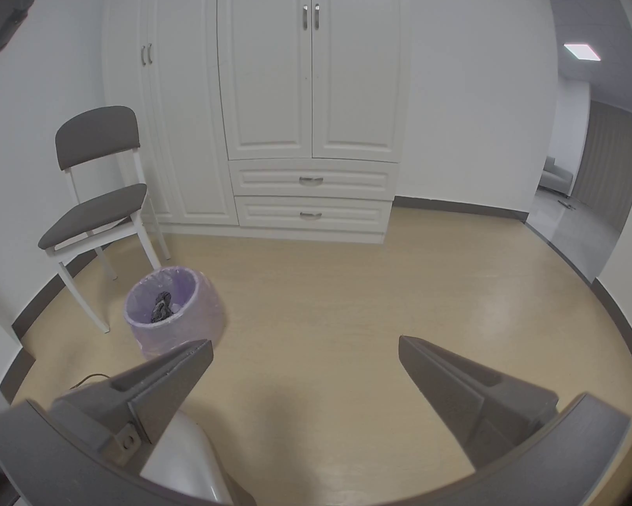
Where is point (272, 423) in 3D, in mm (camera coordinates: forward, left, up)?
(429, 105, -444)

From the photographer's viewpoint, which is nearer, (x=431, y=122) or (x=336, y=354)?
(x=336, y=354)

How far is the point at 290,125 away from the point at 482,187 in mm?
1591

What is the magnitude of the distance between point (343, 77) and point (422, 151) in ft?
2.95

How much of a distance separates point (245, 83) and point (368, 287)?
1.01 metres

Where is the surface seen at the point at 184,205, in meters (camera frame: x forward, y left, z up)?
(1.009, 0.759, 0.268)

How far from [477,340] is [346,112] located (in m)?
1.02

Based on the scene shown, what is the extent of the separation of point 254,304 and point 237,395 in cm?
34.2

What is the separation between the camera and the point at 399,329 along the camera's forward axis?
2.221ft

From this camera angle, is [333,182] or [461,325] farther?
[333,182]

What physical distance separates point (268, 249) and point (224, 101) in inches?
29.27

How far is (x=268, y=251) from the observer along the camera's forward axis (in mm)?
1032

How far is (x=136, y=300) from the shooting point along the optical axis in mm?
452

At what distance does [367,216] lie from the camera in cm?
99.5

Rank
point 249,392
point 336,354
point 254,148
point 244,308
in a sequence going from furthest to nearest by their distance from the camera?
1. point 254,148
2. point 244,308
3. point 336,354
4. point 249,392

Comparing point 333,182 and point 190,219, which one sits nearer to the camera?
point 333,182

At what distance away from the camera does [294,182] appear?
0.91m

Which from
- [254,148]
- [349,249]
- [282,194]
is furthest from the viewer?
[349,249]

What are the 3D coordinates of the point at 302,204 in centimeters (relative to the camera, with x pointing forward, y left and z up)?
(97.6, 6.4, 23.8)

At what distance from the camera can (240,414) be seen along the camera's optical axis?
1.435 feet

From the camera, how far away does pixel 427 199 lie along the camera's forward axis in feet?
4.82

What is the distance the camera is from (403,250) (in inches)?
42.20

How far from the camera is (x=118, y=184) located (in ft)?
3.30
